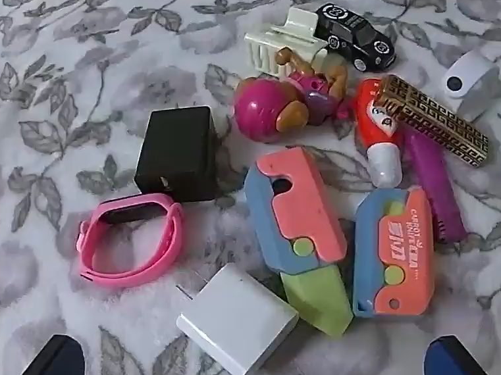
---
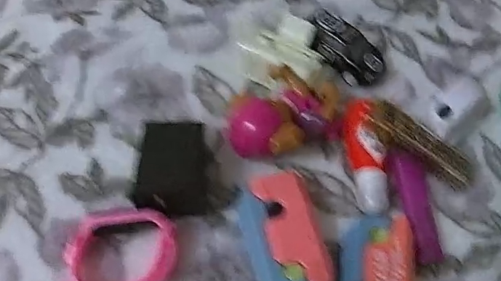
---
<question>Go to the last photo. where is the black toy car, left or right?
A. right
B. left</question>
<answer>A</answer>
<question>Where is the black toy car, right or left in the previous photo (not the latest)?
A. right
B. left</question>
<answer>A</answer>
